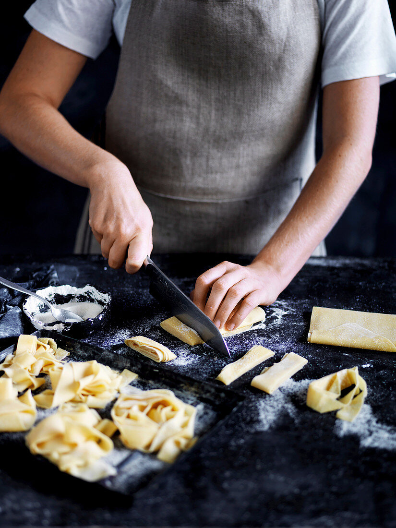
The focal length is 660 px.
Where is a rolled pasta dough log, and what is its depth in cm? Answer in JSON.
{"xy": [194, 336], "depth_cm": 90.3}
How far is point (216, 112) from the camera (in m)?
1.12
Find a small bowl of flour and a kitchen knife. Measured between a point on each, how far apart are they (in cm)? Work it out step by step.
Small bowl of flour: at (70, 302), depth ≈ 96.8 cm
Kitchen knife: at (183, 307), depth ≈ 90.3 cm
Difference across the image ≈ 16.6 cm
Depth difference = 96.8 - 90.3 = 6.5 cm
Straight-line distance = sqrt(difference across the image^2 + depth difference^2) = sqrt(16.6^2 + 6.5^2) = 17.8 cm
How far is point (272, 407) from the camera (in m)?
0.79
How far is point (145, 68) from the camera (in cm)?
111.2
